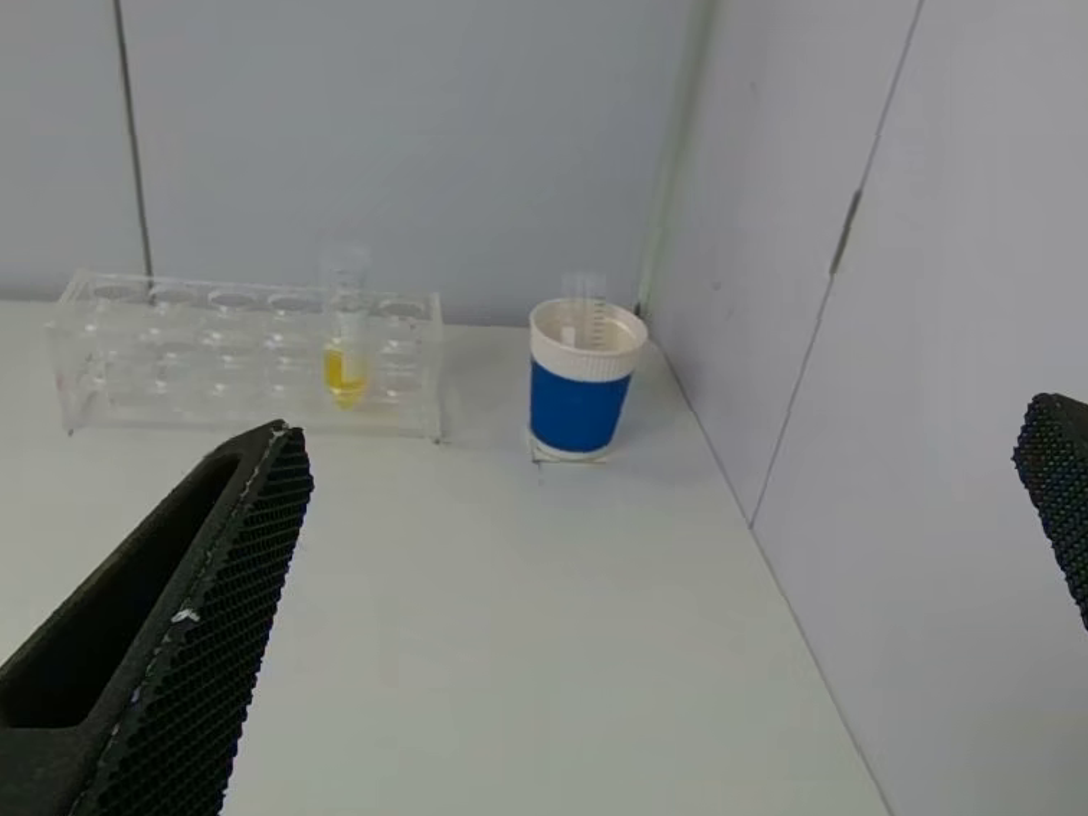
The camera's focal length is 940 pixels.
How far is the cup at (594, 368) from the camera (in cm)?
60.8
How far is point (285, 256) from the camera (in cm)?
73.7
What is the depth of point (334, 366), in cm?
60.5
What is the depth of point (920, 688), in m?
0.427
